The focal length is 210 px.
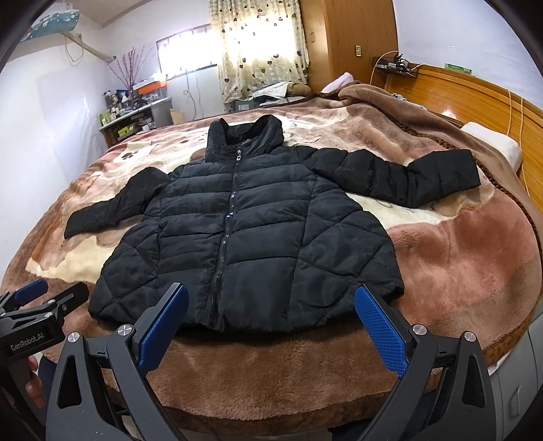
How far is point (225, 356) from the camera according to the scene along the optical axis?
22.4 cm

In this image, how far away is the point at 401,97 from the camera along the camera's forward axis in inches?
28.03

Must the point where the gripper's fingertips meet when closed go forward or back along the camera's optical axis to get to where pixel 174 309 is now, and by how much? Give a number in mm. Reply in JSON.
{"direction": "back", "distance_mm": 36}

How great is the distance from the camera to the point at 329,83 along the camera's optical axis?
1.194 meters

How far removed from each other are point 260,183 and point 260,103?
1.560m

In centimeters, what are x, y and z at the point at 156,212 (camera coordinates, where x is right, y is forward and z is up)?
(-26.8, 44.3, 3.8)

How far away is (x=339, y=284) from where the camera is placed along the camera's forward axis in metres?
0.232

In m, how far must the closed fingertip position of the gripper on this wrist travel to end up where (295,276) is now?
0.136

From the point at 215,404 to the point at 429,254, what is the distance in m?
0.392

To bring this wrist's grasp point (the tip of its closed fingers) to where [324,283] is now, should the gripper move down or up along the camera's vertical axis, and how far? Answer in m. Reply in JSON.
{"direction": "down", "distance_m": 0.029}

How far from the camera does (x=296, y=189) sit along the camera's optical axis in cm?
43.6

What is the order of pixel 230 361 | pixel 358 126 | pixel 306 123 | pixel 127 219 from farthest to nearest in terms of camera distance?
pixel 306 123
pixel 358 126
pixel 127 219
pixel 230 361

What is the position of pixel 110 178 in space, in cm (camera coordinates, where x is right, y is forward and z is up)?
(-73.1, 73.7, 22.6)

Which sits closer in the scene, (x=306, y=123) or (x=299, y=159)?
(x=299, y=159)

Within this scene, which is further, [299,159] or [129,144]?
[129,144]

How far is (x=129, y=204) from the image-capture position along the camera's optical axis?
0.473 metres

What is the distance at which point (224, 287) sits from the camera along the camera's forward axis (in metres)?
0.267

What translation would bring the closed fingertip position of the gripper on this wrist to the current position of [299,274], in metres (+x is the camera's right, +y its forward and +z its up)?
(0.035, 0.132, -0.022)

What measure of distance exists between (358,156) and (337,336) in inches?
17.47

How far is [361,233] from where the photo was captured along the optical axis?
28.4 centimetres

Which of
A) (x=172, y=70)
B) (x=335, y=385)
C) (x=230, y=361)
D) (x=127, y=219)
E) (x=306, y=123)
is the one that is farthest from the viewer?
(x=172, y=70)

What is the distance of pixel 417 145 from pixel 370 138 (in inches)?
6.90

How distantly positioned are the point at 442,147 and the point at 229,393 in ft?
2.465

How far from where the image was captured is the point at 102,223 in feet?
1.521

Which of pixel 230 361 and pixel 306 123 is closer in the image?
pixel 230 361

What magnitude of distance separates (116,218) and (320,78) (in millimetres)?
1669

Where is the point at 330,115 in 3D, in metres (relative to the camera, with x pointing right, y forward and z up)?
(0.300, 0.926, 0.569)
